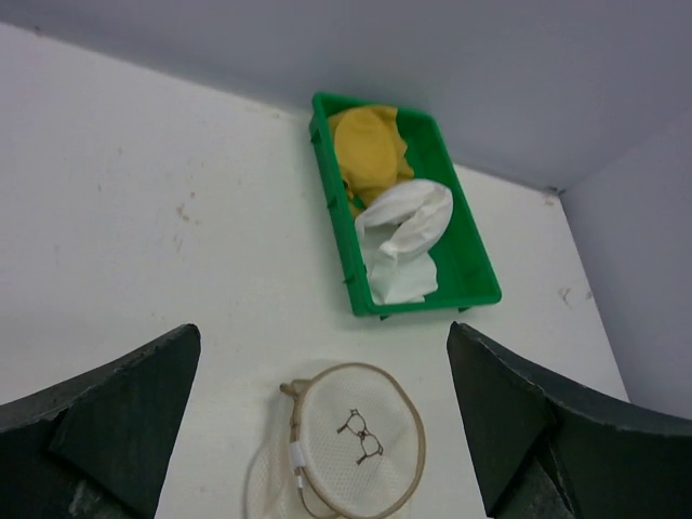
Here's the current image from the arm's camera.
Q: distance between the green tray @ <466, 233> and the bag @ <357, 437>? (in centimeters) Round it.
About 38 centimeters.
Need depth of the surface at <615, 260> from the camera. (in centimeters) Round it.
Its depth is about 88 centimeters.
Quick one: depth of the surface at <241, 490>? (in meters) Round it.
I'd say 0.43 meters.
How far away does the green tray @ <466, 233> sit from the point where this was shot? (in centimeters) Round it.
Approximately 70 centimeters.
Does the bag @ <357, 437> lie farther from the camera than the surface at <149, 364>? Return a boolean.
true
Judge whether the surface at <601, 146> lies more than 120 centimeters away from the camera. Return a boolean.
false
